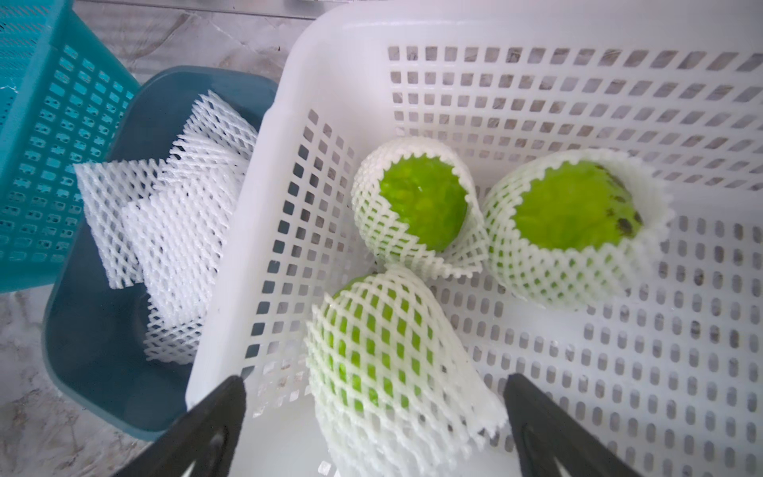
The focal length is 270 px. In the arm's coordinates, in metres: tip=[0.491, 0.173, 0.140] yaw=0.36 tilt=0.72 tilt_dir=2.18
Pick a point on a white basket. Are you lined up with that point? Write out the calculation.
White basket: pixel (330, 49)
Where the gripper would land, going straight down: (389, 372)
Offset right in the image ≈ -0.029 m
Offset up in the image ≈ 0.152 m
Image right, in the arm's axes = (cos(yaw), sin(yaw)) = (cos(0.36), sin(0.36)) = (0.936, 0.352)
Image up, in the arm's axes = (-sin(yaw), cos(yaw)) = (-0.352, 0.936)
Move = offset right × image right + offset up × image up = -0.029 × (0.936, 0.352) + 0.152 × (-0.352, 0.936) = (-0.081, 0.132) m
Target = tip + move = (0.491, 0.173) + (-0.081, 0.132) = (0.410, 0.305) m
Length of the move = √((-0.081)² + 0.132²) = 0.155 m
Lined up (within 0.02 m)? 0.155 ≥ 0.02, so no
